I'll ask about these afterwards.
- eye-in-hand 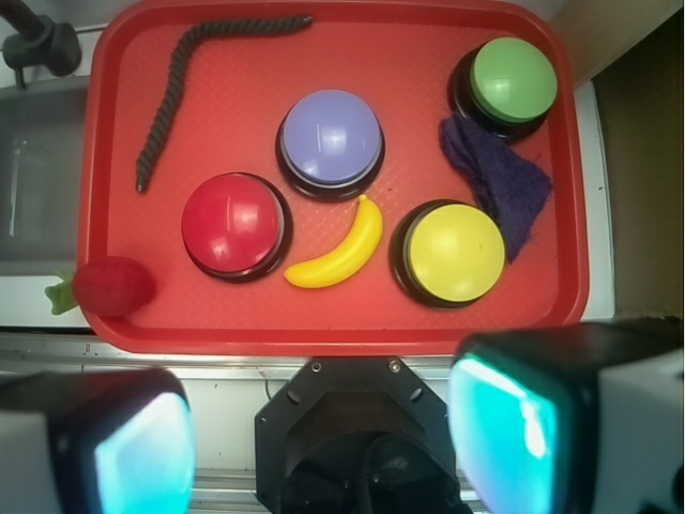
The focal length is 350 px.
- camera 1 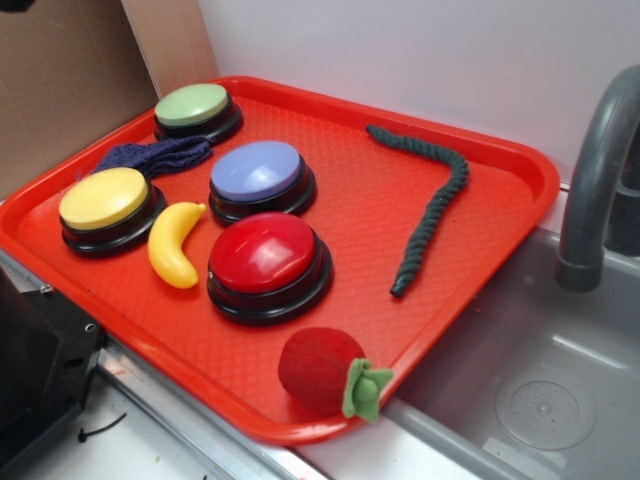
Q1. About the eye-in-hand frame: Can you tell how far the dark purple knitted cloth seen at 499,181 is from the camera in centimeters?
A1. ~27.1 centimetres

